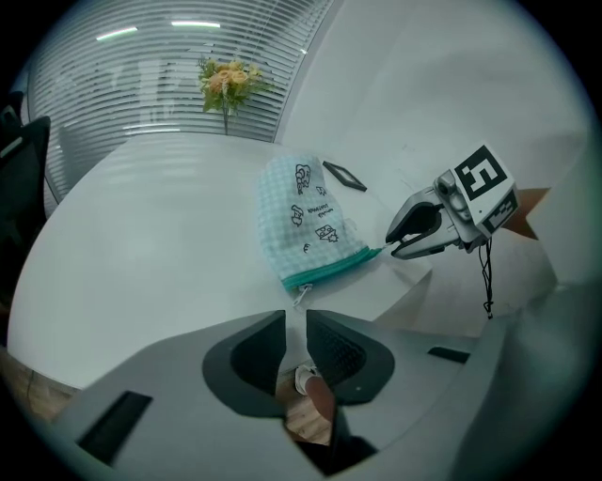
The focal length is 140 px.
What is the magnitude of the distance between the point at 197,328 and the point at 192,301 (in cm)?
2.4

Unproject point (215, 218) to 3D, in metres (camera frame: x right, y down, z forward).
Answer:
(-0.107, -0.029, 0.163)

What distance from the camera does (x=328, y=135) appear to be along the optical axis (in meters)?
0.526

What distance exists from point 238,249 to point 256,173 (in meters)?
0.201

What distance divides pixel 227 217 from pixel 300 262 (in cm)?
11.2

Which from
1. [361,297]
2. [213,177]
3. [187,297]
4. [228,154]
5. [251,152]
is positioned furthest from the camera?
[251,152]

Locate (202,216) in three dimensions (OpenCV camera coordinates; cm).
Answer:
(-12.4, -3.1, 15.7)

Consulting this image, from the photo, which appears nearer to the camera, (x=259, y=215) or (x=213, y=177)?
(x=259, y=215)

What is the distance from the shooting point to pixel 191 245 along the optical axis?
12.8 cm

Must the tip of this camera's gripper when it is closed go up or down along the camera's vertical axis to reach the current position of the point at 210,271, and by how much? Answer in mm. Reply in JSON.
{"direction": "up", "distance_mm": 25}

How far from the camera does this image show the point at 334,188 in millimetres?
362

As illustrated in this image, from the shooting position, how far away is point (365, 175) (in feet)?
1.658

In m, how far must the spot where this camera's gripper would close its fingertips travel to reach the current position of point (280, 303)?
0.031

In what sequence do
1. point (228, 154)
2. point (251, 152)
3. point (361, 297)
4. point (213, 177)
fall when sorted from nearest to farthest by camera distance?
1. point (361, 297)
2. point (213, 177)
3. point (228, 154)
4. point (251, 152)

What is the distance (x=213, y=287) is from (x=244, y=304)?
0.031 metres

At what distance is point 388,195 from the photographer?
0.442 m

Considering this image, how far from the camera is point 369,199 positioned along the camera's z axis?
0.417m

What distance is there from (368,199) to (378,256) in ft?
0.816

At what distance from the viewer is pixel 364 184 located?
51.5 centimetres

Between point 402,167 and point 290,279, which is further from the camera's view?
point 402,167

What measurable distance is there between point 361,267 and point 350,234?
0.174 feet

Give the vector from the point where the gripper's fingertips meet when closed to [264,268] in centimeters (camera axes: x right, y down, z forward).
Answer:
(-4.6, -2.5, 3.5)

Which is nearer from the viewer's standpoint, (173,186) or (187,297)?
(187,297)

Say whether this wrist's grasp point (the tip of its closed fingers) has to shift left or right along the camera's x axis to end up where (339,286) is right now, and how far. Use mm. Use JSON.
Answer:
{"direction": "right", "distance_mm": 38}

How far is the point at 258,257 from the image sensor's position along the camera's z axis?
15.0cm

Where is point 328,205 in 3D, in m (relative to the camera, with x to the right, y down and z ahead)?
(0.041, -0.053, 0.203)

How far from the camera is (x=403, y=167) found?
0.374 m
